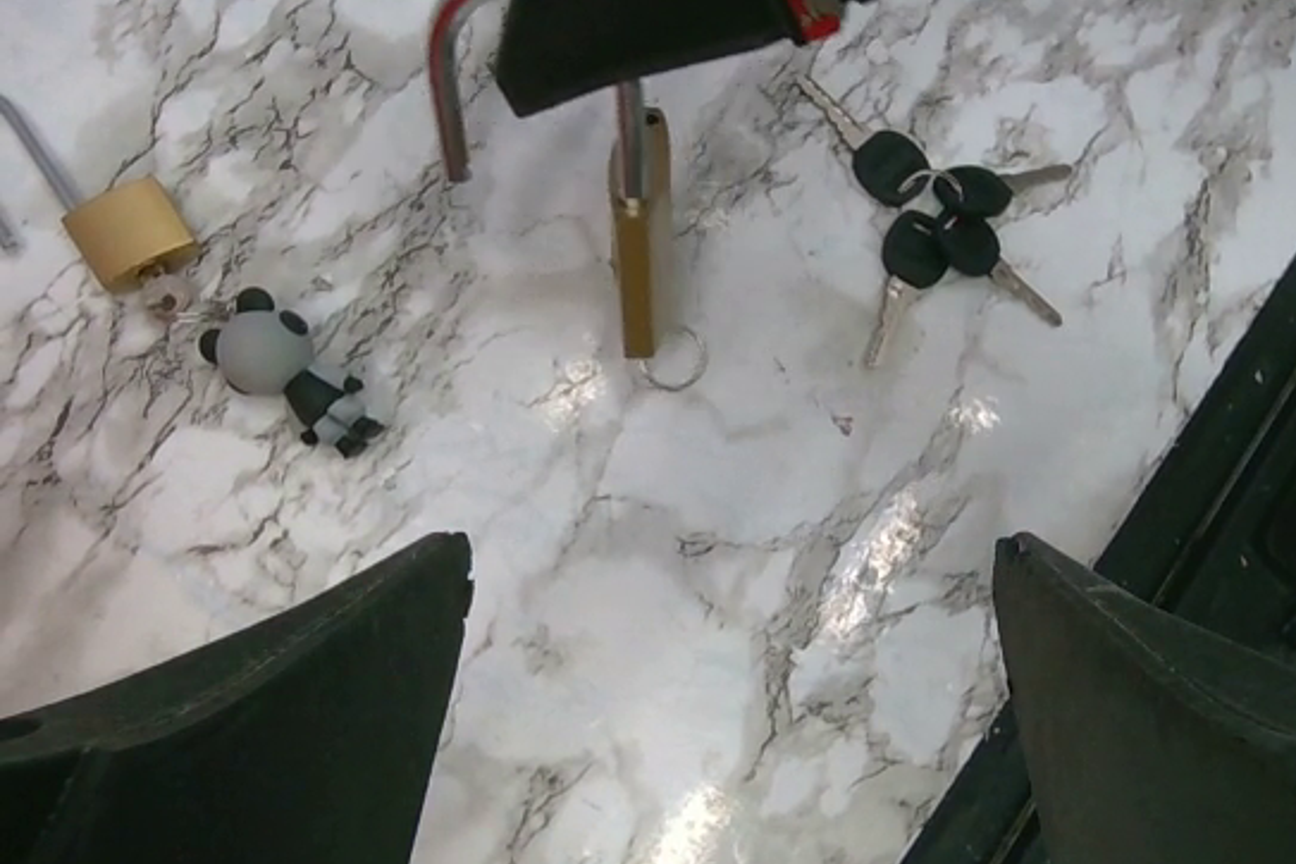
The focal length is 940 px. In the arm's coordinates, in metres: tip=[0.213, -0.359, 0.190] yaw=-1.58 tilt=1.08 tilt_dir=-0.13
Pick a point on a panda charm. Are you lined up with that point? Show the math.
Panda charm: at (263, 349)
Spot straight below the gripper: (643, 592)
Offset right in the image ≈ -0.118 m
Offset up in the image ≈ 0.071 m
Image right, in the arm's axes = (cos(yaw), sin(yaw)) = (cos(-1.58), sin(-1.58)) = (-0.009, -1.000)
Image up, in the arm's axes = (-sin(yaw), cos(yaw)) = (1.000, -0.009)
Move = offset right × image right + offset up × image up = -0.118 × (-0.009, -1.000) + 0.071 × (1.000, -0.009) = (0.072, 0.117) m
Goal = tip + move = (0.213, -0.359) + (0.072, 0.117) = (0.285, -0.242) m
Distance to move = √(0.072² + 0.117²) = 0.137 m
Lined up (within 0.02 m)? 0.137 ≥ 0.02, so no
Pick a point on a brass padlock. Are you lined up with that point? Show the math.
Brass padlock: at (130, 235)
Spot straight below the gripper: (643, 592)
Offset right in the image ≈ -0.162 m
Offset up in the image ≈ 0.108 m
Image right, in the arm's axes = (cos(yaw), sin(yaw)) = (cos(-1.58), sin(-1.58)) = (-0.009, -1.000)
Image up, in the arm's axes = (-sin(yaw), cos(yaw)) = (1.000, -0.009)
Move = offset right × image right + offset up × image up = -0.162 × (-0.009, -1.000) + 0.108 × (1.000, -0.009) = (0.109, 0.161) m
Goal = tip + move = (0.213, -0.359) + (0.109, 0.161) = (0.322, -0.198) m
Distance to move = √(0.109² + 0.161²) = 0.194 m
Lined up (within 0.02 m)? 0.194 ≥ 0.02, so no
